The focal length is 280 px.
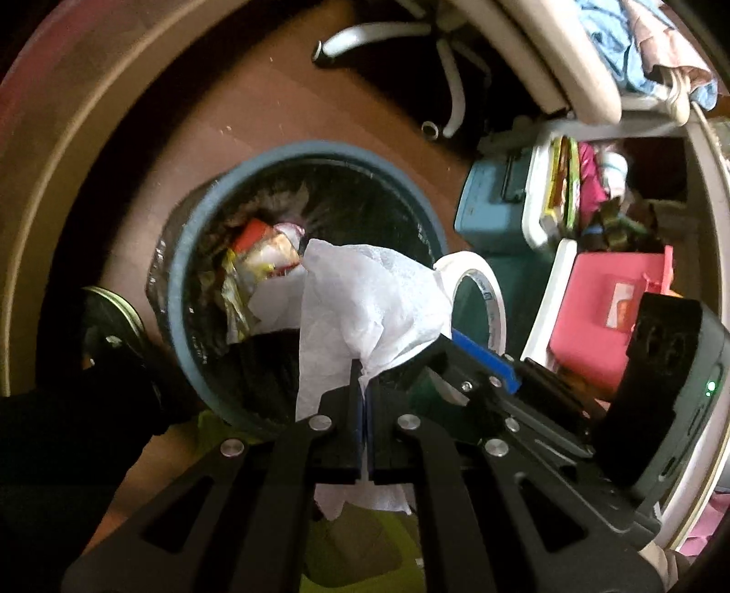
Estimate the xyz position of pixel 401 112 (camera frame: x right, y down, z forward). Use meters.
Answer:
(0.096, -0.456, 0.578)

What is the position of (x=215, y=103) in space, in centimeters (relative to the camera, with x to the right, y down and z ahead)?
(-27.3, -36.0, 37.4)

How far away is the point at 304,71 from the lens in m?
0.443

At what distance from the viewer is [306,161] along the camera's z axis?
208 millimetres

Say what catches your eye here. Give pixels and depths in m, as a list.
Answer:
- round blue bin (183, 292): 0.165 m
- crumpled white tissue (365, 297): 0.116 m
- brown floor (256, 105): 0.416 m

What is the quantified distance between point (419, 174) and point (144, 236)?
0.610m

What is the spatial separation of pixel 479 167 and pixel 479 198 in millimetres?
125

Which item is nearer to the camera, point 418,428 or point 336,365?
point 418,428

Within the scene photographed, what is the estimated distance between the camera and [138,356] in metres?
0.325

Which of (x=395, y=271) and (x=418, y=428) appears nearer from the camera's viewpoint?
(x=418, y=428)

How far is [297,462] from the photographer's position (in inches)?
2.36

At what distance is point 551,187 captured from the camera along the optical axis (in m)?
0.467

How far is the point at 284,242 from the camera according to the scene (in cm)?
42.3

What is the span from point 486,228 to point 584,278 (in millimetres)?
270

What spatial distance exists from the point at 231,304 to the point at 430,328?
302mm

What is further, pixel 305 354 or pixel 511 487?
pixel 305 354

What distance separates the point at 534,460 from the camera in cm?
6.4

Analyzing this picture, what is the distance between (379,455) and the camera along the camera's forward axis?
0.068 meters
